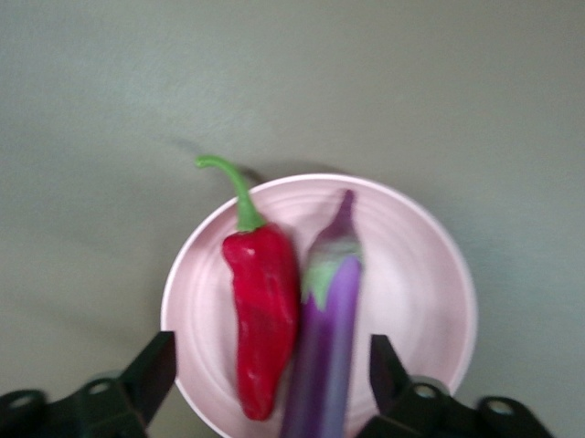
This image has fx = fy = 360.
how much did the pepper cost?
can't tell from a photo
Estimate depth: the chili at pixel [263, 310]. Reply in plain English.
Depth: 208 mm.
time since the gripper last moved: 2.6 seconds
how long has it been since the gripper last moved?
it's been 2.6 seconds since the gripper last moved.
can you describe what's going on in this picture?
a red chili pepper and a purple eggplant lie side by side on a pink plate, which sits on a plain grey surface. two black gripper fingers reach in from the bottom corners, and the image is a bit blurry.
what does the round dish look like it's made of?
plastic, by the look of it
